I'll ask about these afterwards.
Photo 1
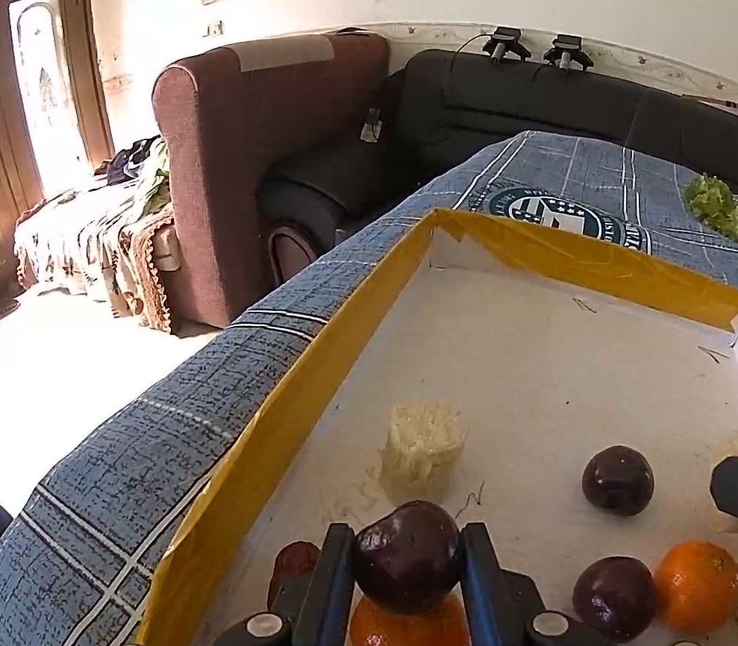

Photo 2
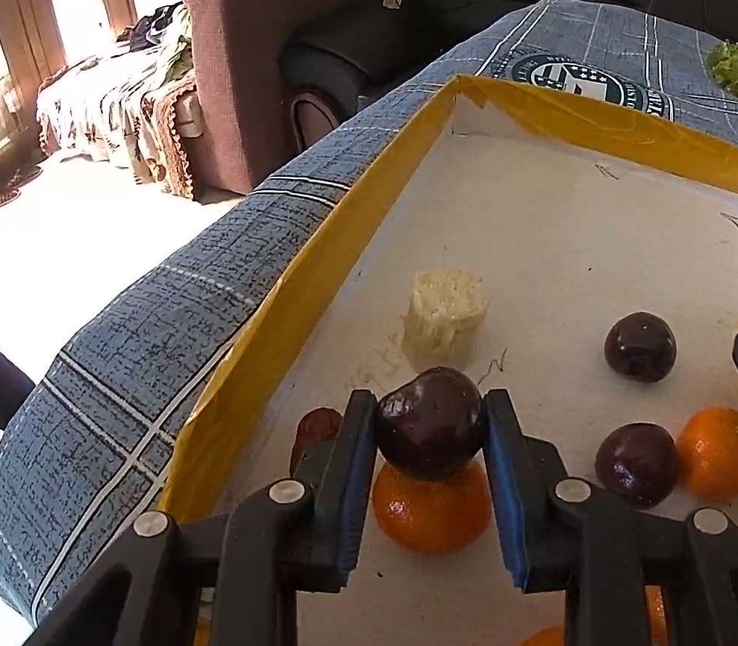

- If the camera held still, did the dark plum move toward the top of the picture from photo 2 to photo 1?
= no
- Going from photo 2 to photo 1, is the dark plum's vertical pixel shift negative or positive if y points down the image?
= positive
